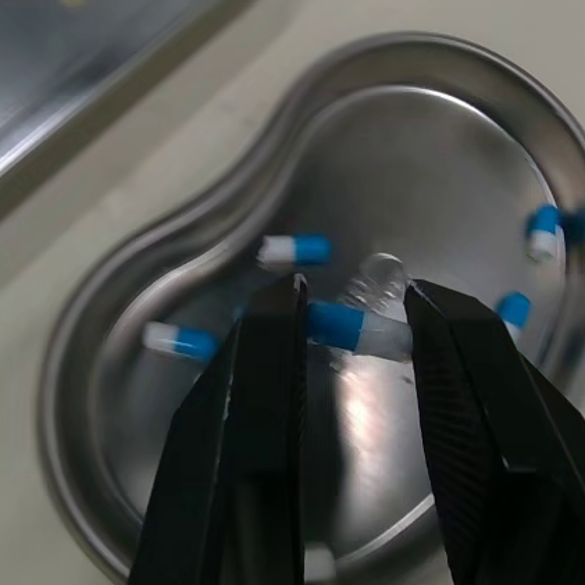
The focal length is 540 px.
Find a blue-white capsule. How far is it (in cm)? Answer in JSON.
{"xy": [281, 250], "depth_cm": 15.9}
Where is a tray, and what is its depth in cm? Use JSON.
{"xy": [414, 150], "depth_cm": 18.4}
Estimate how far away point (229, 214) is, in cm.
15.5
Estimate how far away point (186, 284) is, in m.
0.154
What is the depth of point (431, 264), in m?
0.174
